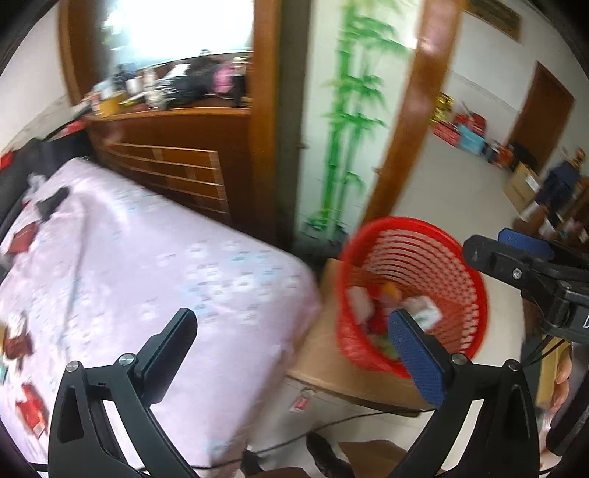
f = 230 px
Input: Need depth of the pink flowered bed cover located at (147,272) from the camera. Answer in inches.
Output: 9.9
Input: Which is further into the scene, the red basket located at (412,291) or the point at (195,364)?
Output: red basket located at (412,291)
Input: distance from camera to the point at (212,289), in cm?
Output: 24.3
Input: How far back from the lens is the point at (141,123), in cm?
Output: 43.8
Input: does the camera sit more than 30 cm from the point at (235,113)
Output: yep
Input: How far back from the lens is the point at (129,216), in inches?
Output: 11.9
